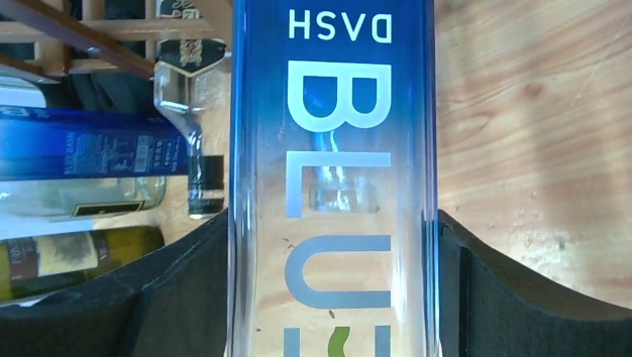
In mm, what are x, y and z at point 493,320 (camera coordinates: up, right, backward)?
(-26, 32, -77)

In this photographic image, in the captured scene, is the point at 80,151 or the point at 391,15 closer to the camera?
the point at 391,15

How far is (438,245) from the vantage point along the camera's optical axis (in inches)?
4.54

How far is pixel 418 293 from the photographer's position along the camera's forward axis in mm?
113

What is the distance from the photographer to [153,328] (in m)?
0.08

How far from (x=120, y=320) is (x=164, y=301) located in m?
0.01

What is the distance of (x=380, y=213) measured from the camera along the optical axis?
0.11 m

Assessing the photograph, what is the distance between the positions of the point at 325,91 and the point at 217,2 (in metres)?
0.13

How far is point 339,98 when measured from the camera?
11.7cm

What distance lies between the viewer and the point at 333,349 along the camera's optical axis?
0.11m

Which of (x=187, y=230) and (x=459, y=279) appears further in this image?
(x=187, y=230)

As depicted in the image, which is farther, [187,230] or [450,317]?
[187,230]

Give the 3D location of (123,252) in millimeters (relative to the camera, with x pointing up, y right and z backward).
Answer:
(-94, -244, -582)

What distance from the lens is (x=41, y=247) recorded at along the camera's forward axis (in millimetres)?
527

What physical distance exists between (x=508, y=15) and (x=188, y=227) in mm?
450

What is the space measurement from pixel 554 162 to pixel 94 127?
0.42 meters

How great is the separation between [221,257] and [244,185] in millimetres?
22

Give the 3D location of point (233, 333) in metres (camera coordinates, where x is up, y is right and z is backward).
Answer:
(-0.038, -0.020, -0.112)

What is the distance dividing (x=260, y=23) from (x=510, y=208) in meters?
0.20

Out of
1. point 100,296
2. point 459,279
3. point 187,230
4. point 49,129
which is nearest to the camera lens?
point 100,296

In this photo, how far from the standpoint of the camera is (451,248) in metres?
0.11

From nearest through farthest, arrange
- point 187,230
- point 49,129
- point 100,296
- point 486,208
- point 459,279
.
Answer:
point 100,296
point 459,279
point 486,208
point 49,129
point 187,230

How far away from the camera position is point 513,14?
24.4 cm
